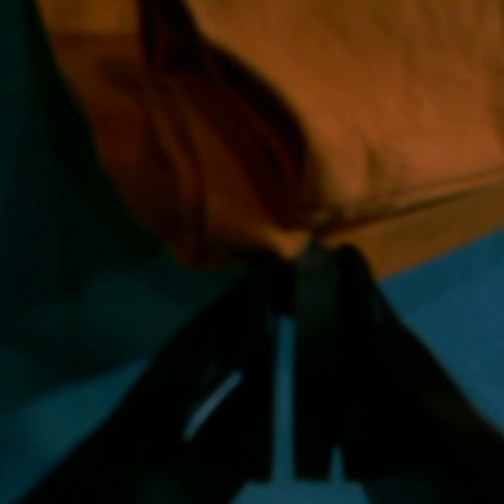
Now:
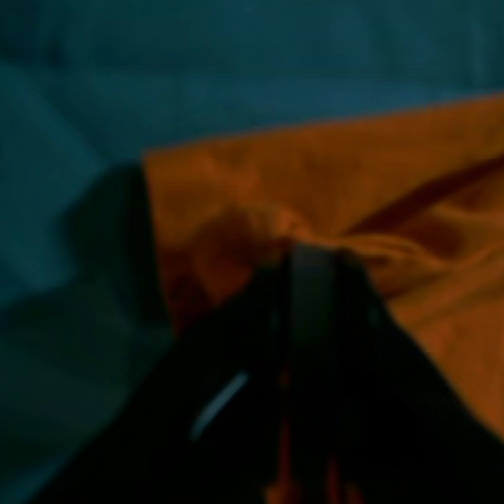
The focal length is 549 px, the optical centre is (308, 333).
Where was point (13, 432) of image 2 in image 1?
[39, 323]
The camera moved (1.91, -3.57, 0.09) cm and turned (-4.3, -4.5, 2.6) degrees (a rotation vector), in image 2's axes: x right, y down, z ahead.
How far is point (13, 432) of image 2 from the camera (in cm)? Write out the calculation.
Match in image 1: (39, 323)
Lens distortion: small
Corrected for the turn = (39, 323) rotated by (4.3, 4.5, -2.6) degrees = (89, 294)
Shift in y = 294 - 432 = -138 px
Pixels from centre = 294 - 333 = -39 px
Depth = (focal length * move down - pixels from centre * move ahead) / shift = (549 * (-3.57) - (-39) * 0.09) / (-138) = (-1959.93 - (-3.51)) / (-138) = -1956.42 / (-138) = 14.2 cm
